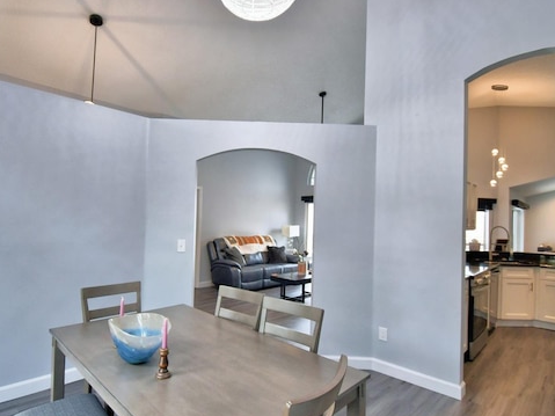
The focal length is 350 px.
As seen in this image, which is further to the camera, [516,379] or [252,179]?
[252,179]

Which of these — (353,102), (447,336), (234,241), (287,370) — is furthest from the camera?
(234,241)

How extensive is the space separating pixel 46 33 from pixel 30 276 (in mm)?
2858

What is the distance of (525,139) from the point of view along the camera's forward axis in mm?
5905

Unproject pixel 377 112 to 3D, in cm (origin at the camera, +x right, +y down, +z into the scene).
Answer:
(92, -89, 342)

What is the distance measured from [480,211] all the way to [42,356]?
6.77 meters

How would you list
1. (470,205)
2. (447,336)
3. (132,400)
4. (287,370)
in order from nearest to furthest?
(132,400) < (287,370) < (447,336) < (470,205)

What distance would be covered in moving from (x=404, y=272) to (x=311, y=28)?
10.4 ft

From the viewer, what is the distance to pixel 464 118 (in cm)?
298

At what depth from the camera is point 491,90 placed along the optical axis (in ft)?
16.7

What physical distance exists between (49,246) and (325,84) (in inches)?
174

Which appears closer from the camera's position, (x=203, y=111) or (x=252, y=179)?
(x=203, y=111)

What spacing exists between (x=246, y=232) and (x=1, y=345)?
6.13 m

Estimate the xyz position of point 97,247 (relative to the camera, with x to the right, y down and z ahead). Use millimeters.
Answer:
(-1526, 335, 2884)

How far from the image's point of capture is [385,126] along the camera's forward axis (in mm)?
3361

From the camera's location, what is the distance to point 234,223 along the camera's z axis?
8097mm

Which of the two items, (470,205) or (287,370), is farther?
(470,205)

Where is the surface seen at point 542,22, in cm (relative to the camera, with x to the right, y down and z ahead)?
(185, -130, 266)

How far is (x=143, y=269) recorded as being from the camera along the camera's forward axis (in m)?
3.17

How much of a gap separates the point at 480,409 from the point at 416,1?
11.0 feet

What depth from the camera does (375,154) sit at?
339 cm

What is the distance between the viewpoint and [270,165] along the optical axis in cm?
910

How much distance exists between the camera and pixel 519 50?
108 inches
